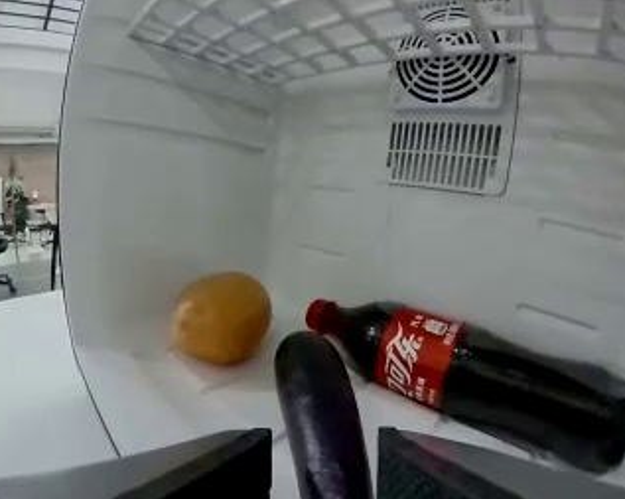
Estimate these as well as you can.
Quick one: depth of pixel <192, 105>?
24.0 centimeters.
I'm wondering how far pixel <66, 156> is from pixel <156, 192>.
7.6 centimeters.
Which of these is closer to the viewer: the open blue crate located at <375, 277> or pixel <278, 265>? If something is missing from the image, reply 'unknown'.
unknown
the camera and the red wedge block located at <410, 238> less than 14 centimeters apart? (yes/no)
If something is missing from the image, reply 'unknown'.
unknown
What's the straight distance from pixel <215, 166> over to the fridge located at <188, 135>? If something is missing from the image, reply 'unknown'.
3.9 centimeters.
